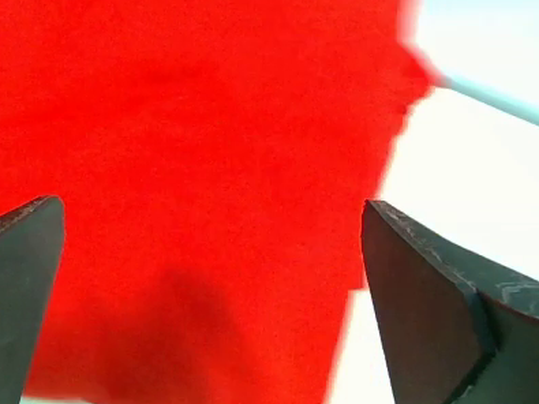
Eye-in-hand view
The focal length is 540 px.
Input: From the tips of the fingers, how far forward along the approach axis is the red cloth @ column 130, row 119 in inches? Format: JSON
Output: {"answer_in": 3.1}
Input: How far do I need to slide sideways to line up with the red cloth @ column 130, row 119 in inches? Format: JSON Positive means right.
Output: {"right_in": -1.5}
